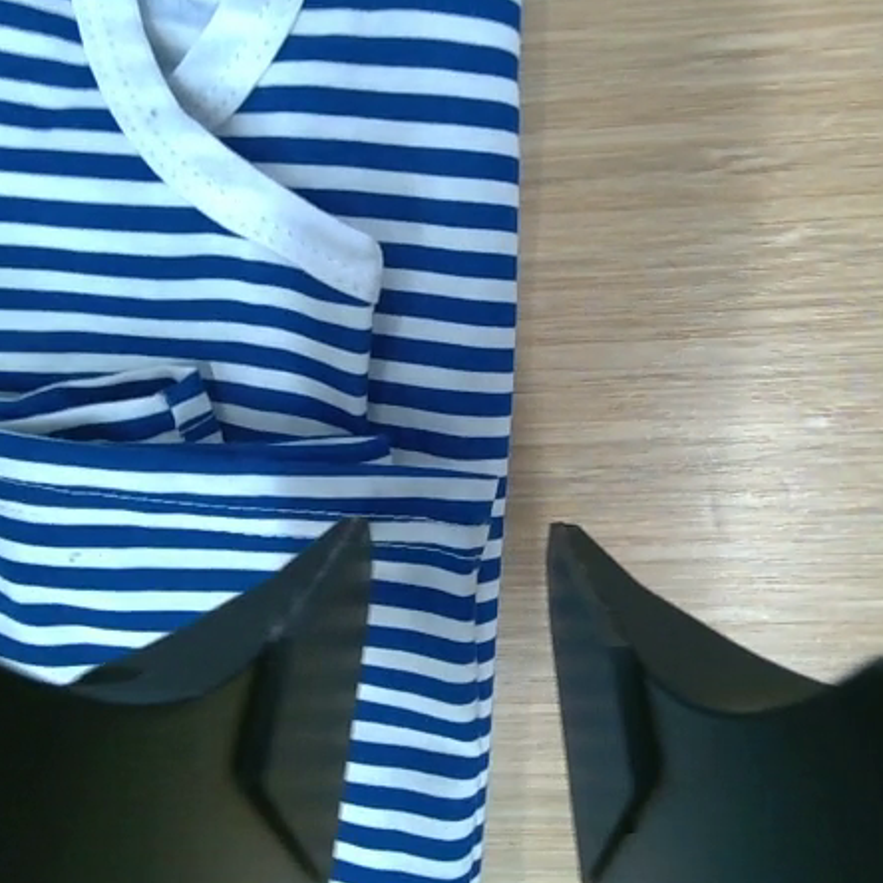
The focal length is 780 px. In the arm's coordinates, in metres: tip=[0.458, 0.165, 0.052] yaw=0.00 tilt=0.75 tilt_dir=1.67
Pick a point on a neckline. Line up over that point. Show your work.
Neckline: at (223, 64)
Where the gripper would land: (457, 536)
Offset right in the image ~ -0.046 m
Offset up in the image ~ 0.092 m
Image right, in the arm's axes = (cos(yaw), sin(yaw)) = (cos(0.00), sin(0.00)) = (1.000, 0.000)
Image up, in the arm's axes = (-sin(yaw), cos(yaw)) = (0.000, 1.000)
Move = offset right * image right + offset up * image up = -0.046 * (1.000, 0.000) + 0.092 * (0.000, 1.000) = (-0.046, 0.092) m
Target = tip + move = (0.458, 0.165) + (-0.046, 0.092) = (0.412, 0.257) m
Length of the move = sqrt((-0.046)**2 + 0.092**2) = 0.103 m
Lined up before moving (within 0.02 m)? 0.103 >= 0.02, so no
